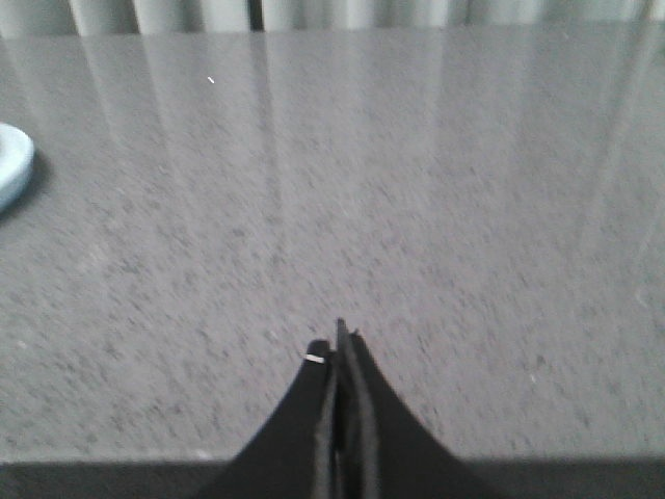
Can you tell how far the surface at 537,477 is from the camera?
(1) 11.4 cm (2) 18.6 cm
(2)
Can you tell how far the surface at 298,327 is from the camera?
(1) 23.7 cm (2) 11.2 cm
(1)
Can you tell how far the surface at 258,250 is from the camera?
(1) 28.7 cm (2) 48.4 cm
(1)
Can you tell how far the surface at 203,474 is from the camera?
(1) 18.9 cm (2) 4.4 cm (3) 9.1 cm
(1)
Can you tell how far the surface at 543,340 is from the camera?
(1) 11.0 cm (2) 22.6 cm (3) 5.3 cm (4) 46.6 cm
(2)
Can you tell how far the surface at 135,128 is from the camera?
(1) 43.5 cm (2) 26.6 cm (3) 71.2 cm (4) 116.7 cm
(1)
